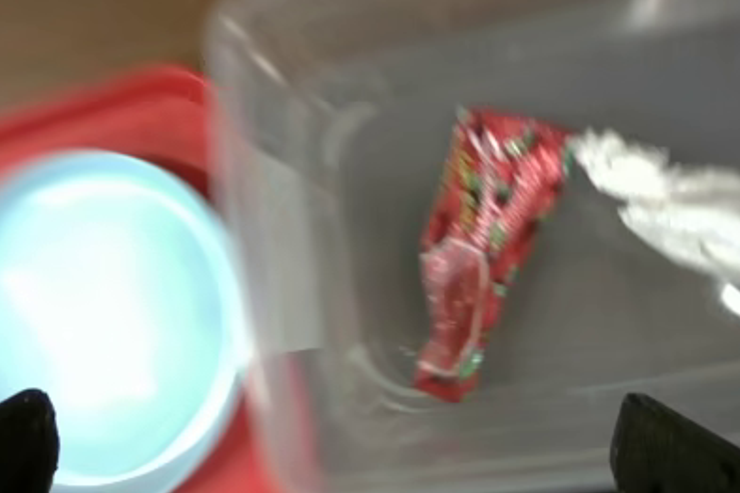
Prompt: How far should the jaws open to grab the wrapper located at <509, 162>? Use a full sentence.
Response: The wrapper located at <509, 162> is approximately 43 mm in width.

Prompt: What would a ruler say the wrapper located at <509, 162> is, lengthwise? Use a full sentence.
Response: In the real world, the longest dimension of the wrapper located at <509, 162> is about 129 mm.

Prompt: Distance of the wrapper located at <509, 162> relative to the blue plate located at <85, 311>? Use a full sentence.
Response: From the blue plate located at <85, 311> to the wrapper located at <509, 162> it is 217 mm.

